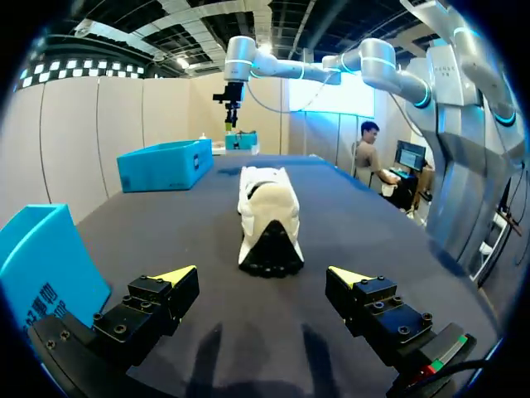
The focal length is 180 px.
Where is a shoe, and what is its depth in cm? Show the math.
Location: (267, 208)
Edge pixels: (241, 222), (299, 221)
Apparent span = sqrt((299 - 241)^2 + (222 - 221)^2) = 58 px
Real span ≈ 7.5 cm
Depth = focal length * real span / apparent span = 180 * 7.5 / 58 = 23.3 cm
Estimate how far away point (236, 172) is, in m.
0.730
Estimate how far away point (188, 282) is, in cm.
9.5
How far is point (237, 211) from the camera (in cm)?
40.5
